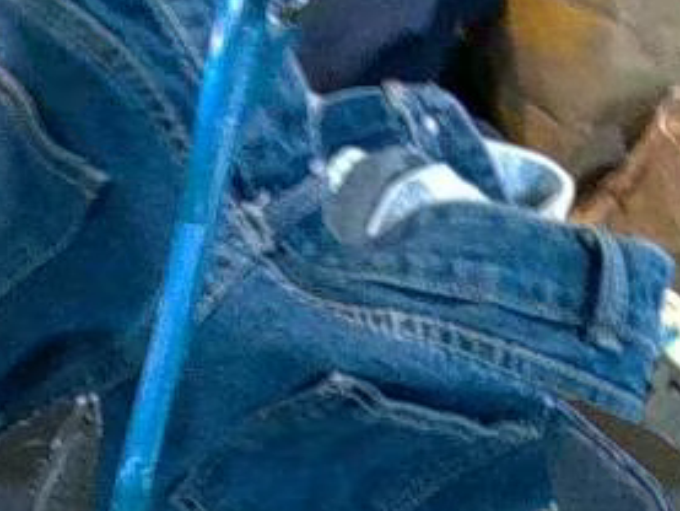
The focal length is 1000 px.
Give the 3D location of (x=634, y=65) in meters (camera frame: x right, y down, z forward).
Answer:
(0.178, -0.116, 0.635)

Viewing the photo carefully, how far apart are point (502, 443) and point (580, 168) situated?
327 millimetres

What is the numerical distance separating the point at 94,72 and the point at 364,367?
13.5 cm

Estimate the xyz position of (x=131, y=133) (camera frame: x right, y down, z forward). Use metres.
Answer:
(-0.071, -0.041, 0.334)

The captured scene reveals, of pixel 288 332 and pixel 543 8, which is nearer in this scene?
pixel 288 332

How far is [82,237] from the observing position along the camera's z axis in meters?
0.325

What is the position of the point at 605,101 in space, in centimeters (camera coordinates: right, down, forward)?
(16.3, -9.6, 64.6)

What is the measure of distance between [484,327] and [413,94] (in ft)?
0.566

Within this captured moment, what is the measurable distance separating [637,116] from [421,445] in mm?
370

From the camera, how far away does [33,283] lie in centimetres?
32.5

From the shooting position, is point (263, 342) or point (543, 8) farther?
point (543, 8)

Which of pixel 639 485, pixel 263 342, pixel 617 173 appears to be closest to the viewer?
pixel 639 485

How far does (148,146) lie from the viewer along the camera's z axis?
13.18 inches

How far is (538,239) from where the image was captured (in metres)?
0.385

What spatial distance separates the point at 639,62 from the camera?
24.95 inches

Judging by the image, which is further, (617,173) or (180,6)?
(617,173)

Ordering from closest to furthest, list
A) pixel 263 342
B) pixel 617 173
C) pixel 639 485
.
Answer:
pixel 639 485 < pixel 263 342 < pixel 617 173

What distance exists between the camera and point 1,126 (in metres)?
0.325

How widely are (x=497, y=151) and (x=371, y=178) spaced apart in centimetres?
10.5

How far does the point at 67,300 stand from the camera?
0.327 metres

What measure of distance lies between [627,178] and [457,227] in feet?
0.932

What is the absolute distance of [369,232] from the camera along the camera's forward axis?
15.53 inches

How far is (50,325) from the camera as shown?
32.9 centimetres
